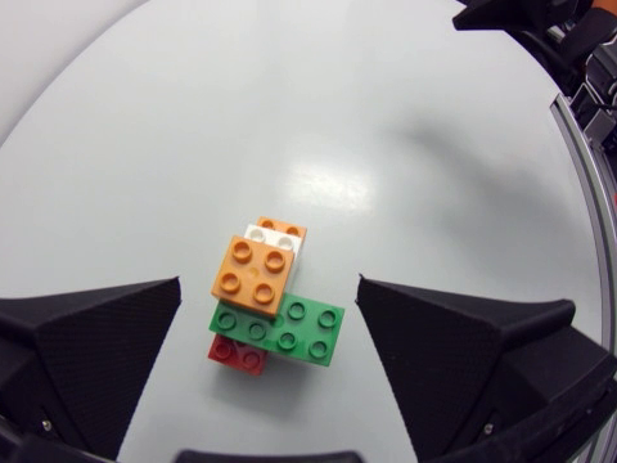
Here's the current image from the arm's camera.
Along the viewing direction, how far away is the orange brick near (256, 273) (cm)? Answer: Somewhere near 13.2 cm.
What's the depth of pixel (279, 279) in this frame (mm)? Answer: Somewhere near 131 mm.
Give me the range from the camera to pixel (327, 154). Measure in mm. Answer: 258 mm or so.
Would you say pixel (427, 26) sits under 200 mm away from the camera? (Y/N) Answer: N
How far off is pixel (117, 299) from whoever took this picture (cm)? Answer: Somewhere near 6.2 cm.
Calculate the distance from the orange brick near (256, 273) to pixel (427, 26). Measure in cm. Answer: 55.0 cm or so.
